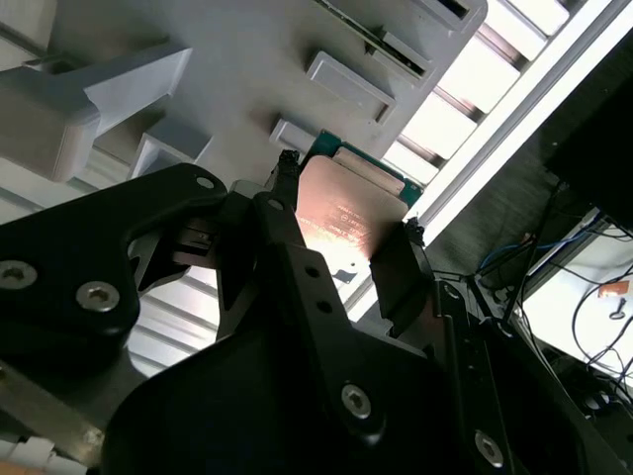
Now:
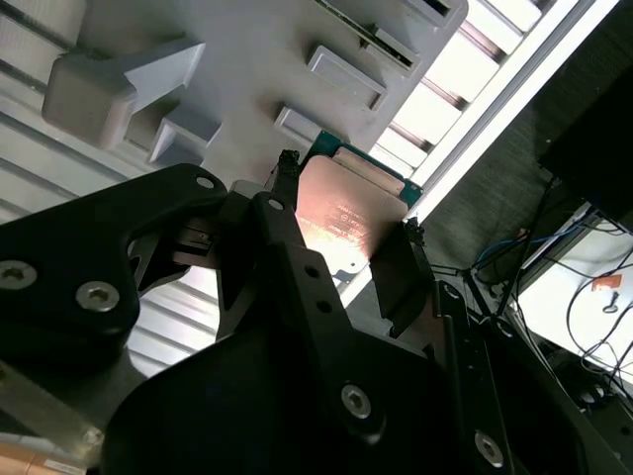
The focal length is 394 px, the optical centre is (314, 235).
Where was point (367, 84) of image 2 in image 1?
[373, 94]
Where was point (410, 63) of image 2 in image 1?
[422, 71]
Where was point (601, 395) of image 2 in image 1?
[607, 401]
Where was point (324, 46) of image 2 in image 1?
[325, 51]
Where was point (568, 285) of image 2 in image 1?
[574, 291]
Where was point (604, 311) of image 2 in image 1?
[611, 317]
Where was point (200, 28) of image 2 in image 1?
[185, 31]
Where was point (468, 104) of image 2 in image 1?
[484, 115]
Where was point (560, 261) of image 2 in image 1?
[566, 267]
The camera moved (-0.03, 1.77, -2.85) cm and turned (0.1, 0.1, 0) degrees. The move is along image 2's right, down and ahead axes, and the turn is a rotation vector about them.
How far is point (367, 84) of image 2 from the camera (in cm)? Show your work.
Same point in image 1: (373, 94)
Lens distortion: small
Without the rotation = (373, 94) rotated by (-0.1, -0.1, 0) degrees = (372, 95)
Parallax in y = 95 - 84 = 11 px
Pixels from centre = 95 - 235 = -140 px
Depth = (focal length * move down - pixels from centre * move ahead) / parallax = (394 * 1.77 - (-140) * (-2.85)) / 11 = (697.38 - 399) / 11 = 298.38 / 11 = 27.1 cm
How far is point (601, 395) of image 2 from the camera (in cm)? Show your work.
Same point in image 1: (607, 401)
Lens distortion: small
Without the rotation = (607, 401) rotated by (-0.1, -0.1, 0) degrees = (606, 402)
Parallax in y = 402 - 395 = 7 px, too small to triangulate
Estimated depth ~ 164.0 cm
